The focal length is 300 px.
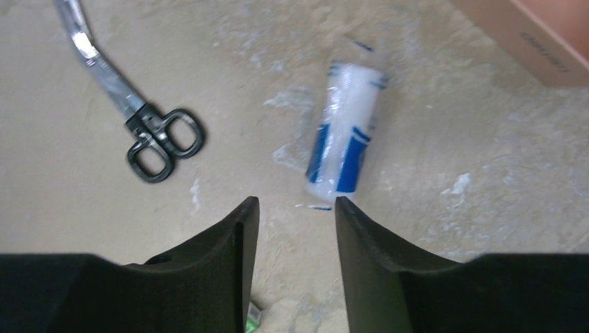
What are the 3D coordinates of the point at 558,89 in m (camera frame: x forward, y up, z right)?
(0.182, 0.050, 0.158)

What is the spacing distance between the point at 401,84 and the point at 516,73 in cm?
6.9

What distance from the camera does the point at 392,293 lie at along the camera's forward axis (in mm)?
61

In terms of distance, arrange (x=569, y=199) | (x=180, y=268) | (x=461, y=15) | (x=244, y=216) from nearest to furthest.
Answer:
(x=180, y=268) < (x=244, y=216) < (x=461, y=15) < (x=569, y=199)

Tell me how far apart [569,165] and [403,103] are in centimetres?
11.6

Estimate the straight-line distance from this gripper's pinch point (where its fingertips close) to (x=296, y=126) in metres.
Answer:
0.071

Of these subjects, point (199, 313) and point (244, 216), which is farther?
point (244, 216)

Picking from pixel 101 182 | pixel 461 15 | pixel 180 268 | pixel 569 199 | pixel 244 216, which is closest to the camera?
pixel 180 268

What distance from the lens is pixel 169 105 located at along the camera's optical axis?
0.686 ft

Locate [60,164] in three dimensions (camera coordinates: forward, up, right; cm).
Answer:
(23.0, 0.6, -18.5)

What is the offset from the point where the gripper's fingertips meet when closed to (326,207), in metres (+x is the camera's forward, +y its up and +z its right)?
(0.068, -0.011, 0.020)

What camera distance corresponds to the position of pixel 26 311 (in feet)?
0.100

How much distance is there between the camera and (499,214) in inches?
8.13

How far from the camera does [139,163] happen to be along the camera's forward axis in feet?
0.728

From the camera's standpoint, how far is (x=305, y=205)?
0.219 meters

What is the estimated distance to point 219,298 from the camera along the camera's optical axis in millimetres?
77

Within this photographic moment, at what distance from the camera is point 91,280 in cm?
3.6

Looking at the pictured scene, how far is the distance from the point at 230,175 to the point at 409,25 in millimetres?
153

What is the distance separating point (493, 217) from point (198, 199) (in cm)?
21.1

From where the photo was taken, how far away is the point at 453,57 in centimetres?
18.3

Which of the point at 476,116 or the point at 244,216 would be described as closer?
the point at 244,216

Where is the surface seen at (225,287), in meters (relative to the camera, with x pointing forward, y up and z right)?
(0.083, -0.032, -0.021)

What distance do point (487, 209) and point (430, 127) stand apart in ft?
0.234

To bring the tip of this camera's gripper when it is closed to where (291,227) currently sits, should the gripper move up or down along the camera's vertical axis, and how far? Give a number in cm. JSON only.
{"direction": "down", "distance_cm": 2.6}

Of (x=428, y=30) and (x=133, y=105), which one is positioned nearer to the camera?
(x=428, y=30)

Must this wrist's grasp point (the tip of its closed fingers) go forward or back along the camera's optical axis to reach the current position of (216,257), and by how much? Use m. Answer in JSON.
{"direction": "back", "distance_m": 0.073}

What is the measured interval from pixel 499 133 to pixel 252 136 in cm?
16.2
